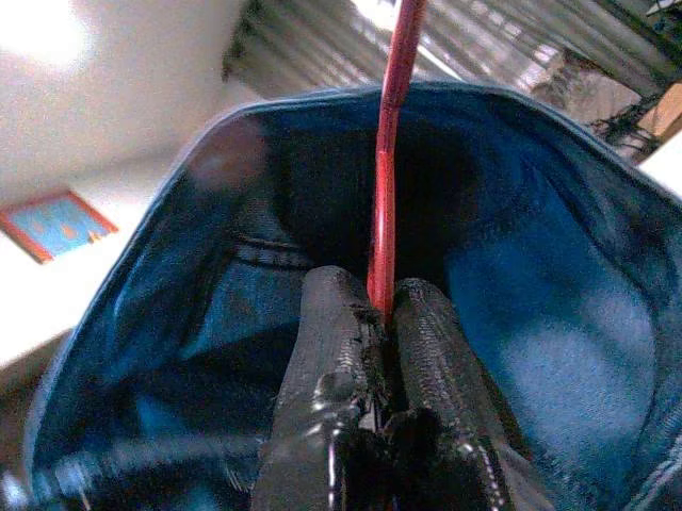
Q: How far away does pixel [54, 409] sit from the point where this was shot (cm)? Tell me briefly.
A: The depth of pixel [54, 409] is 17.9 centimetres.
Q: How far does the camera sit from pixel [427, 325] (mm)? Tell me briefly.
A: Pixel [427, 325] is at a depth of 71 millimetres.
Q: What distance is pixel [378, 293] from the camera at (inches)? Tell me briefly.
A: In this image, the depth of pixel [378, 293] is roughly 3.2 inches.
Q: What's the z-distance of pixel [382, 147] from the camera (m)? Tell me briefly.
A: The camera sees pixel [382, 147] at a depth of 0.101 metres.
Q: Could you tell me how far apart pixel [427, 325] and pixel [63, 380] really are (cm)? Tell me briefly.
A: Pixel [427, 325] and pixel [63, 380] sit about 17.3 centimetres from each other.
